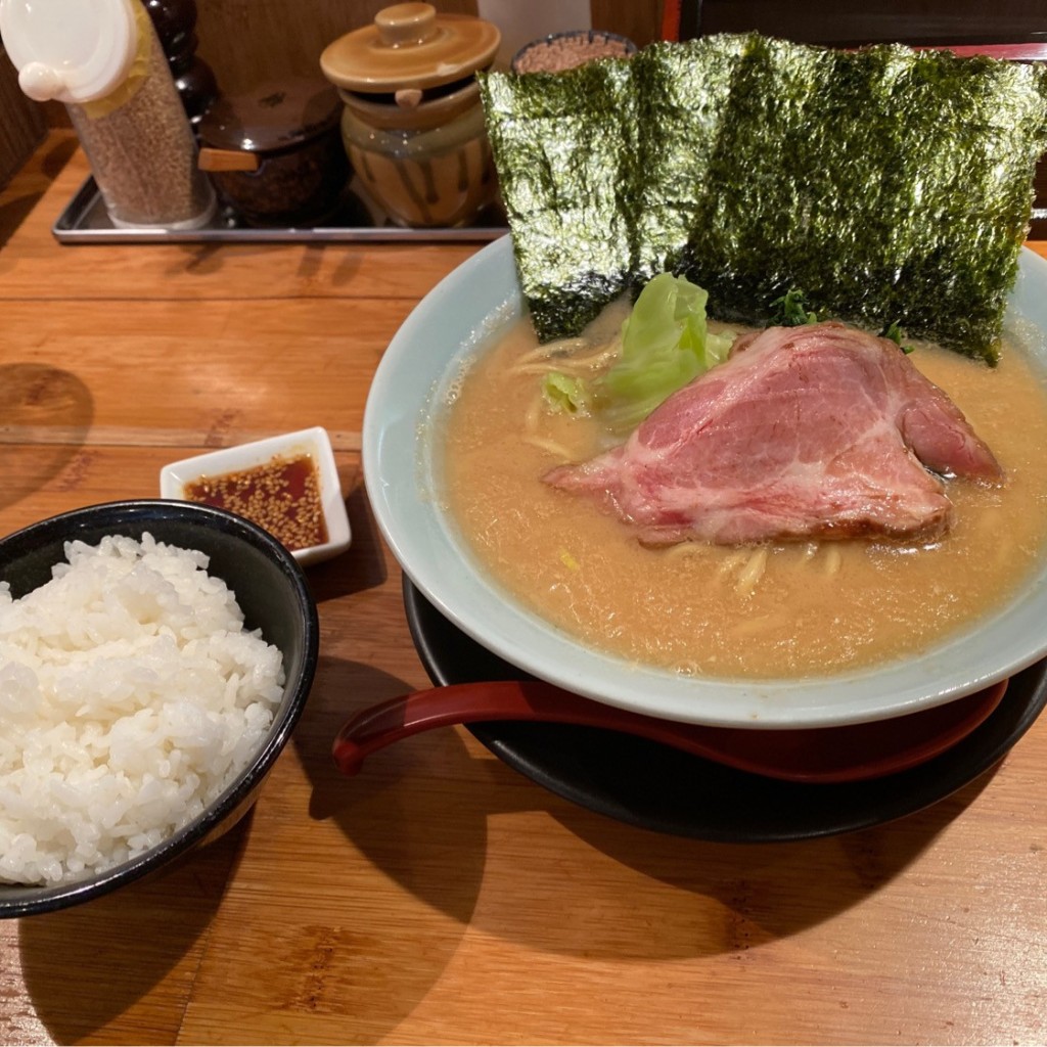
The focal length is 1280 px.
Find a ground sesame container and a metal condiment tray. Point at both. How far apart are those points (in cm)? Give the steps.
Ground sesame container: at (571, 50), depth ≈ 77.6 cm
Metal condiment tray: at (227, 226), depth ≈ 83.9 cm
Gap in the image plane ≈ 24.1 cm
Depth gap = 83.9 - 77.6 = 6.3 cm
Distance = √(gap in the image plane² + depth gap²) = √(24.1² + 6.3²) = 24.9 cm
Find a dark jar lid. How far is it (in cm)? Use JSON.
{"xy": [271, 117], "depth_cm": 78.8}
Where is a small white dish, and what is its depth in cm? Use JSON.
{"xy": [263, 455], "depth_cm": 66.3}
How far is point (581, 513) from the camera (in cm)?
57.3
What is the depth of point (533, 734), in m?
0.54
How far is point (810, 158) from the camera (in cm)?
64.2
